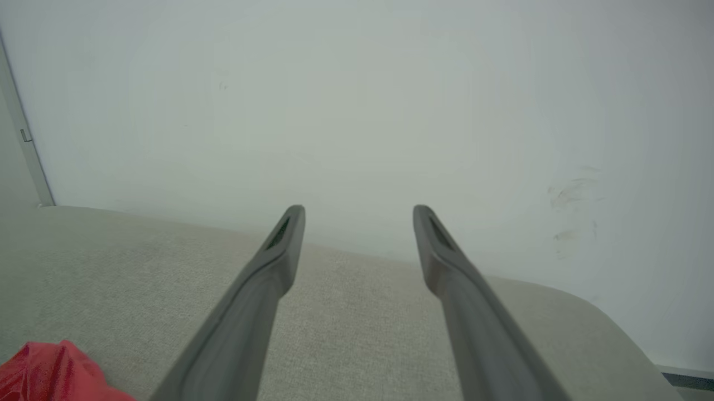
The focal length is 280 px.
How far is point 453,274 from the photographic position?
77 millimetres

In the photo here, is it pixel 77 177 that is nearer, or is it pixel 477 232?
pixel 477 232

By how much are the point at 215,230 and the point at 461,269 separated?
1.761 ft

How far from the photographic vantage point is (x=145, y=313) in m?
0.296

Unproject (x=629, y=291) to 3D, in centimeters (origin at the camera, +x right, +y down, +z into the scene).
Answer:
(59.2, 20.2, 56.3)

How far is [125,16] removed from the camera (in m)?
0.581

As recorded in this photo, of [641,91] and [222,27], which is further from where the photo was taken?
[222,27]

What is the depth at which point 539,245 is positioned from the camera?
0.569 metres

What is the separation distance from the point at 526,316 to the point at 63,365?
506 mm

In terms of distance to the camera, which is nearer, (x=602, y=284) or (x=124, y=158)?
(x=602, y=284)

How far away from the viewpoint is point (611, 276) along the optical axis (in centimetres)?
56.1

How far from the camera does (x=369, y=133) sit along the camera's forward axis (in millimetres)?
560

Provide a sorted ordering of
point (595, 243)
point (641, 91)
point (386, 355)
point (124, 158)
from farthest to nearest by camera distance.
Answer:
point (124, 158), point (595, 243), point (641, 91), point (386, 355)

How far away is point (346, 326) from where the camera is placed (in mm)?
308

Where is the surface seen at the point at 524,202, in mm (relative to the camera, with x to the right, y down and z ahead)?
(340, 9, 547)

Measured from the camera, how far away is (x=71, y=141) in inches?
28.72

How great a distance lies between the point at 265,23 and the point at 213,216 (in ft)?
1.531

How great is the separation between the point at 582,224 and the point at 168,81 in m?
0.943

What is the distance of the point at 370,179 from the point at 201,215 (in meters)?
0.453

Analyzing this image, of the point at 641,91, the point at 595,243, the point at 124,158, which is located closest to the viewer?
the point at 641,91

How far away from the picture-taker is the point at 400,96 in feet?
1.724

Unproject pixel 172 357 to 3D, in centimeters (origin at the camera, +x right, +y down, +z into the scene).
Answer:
(-17.4, 15.2, 25.2)

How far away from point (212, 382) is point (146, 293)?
362 mm
